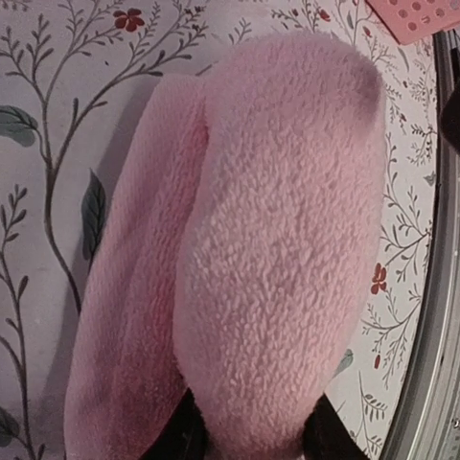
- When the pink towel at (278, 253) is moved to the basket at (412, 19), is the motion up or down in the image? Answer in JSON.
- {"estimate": "up"}
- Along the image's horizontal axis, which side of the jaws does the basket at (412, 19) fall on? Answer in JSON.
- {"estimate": "right"}
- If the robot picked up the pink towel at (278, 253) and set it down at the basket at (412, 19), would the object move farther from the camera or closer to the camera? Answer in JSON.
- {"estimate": "farther"}
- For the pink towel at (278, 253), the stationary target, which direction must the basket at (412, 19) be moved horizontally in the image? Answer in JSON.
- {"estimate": "left"}
